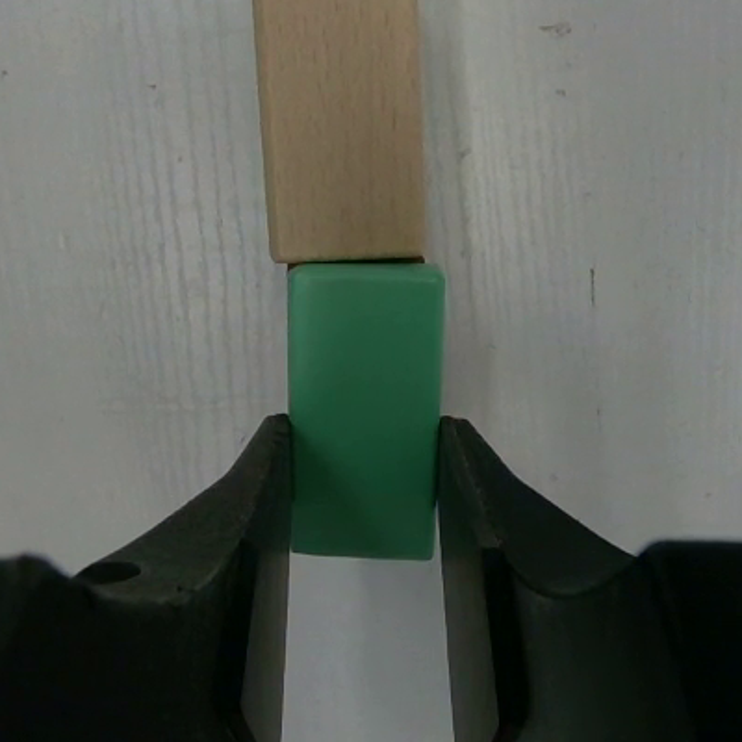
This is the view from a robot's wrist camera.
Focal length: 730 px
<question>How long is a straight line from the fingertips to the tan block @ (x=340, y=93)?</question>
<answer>6.3 cm</answer>
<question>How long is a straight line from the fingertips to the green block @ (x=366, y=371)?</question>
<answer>1.4 cm</answer>
